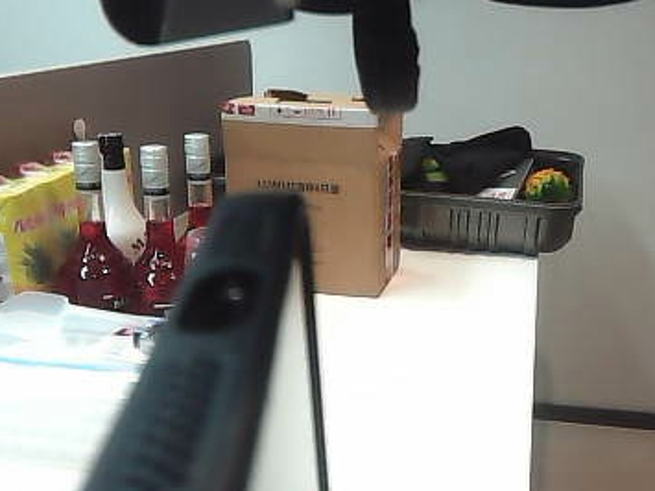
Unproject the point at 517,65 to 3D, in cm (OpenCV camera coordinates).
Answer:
(49.0, -46.3, 216.5)

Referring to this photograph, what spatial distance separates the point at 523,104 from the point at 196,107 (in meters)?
0.976

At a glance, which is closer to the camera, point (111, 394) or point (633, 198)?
point (111, 394)

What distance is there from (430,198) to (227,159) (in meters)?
0.409

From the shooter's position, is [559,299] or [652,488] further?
[559,299]

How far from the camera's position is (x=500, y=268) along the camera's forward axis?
144.6cm

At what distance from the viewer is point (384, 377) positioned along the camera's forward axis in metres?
1.028

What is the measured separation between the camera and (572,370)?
2387 mm

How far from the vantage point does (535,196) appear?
5.280ft

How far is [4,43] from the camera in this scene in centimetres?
219.7

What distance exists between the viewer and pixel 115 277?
102.5cm

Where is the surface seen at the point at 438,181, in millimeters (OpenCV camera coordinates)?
(221, -127, 1668)

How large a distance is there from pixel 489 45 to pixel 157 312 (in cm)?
145.1

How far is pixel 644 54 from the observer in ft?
6.780

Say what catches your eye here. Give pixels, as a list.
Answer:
- black phone (192, 447)

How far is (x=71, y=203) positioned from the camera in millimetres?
1099

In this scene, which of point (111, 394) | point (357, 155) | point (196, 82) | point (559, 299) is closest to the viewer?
point (111, 394)

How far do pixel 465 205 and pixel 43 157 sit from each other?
72.8cm
